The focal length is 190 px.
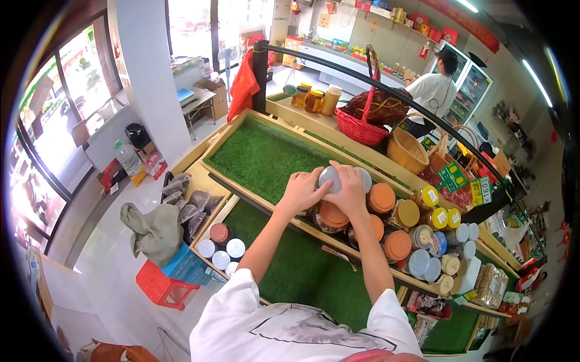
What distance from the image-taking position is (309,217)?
0.587m

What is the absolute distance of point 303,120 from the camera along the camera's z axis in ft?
2.639

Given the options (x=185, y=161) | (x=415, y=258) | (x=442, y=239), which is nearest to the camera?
(x=415, y=258)

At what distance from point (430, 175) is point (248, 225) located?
3.222ft

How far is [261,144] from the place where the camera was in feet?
2.445

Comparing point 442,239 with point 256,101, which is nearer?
point 442,239

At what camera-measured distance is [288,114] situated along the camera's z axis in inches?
32.22

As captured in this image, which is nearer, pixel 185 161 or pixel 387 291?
pixel 387 291

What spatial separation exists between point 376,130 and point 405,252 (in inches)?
18.61

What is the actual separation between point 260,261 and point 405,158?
2.274 feet

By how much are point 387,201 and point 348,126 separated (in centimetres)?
34.9

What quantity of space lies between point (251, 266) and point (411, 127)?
181.3 cm

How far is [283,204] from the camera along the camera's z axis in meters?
0.454

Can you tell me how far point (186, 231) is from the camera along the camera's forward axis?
34.52 inches

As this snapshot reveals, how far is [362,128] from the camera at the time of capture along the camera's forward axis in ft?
2.212

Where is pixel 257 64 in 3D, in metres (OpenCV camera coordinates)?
(-0.146, -0.458, 0.608)

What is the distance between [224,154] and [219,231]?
375mm

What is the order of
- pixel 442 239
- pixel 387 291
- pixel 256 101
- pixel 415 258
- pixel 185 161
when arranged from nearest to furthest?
1. pixel 387 291
2. pixel 415 258
3. pixel 442 239
4. pixel 256 101
5. pixel 185 161

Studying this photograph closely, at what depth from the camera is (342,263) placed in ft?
2.924

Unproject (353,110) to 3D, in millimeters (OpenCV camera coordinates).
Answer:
(256, -312, 737)

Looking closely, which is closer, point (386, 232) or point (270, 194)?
point (386, 232)

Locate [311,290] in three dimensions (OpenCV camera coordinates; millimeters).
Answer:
(89, 563, 835)

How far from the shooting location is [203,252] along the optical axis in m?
0.789
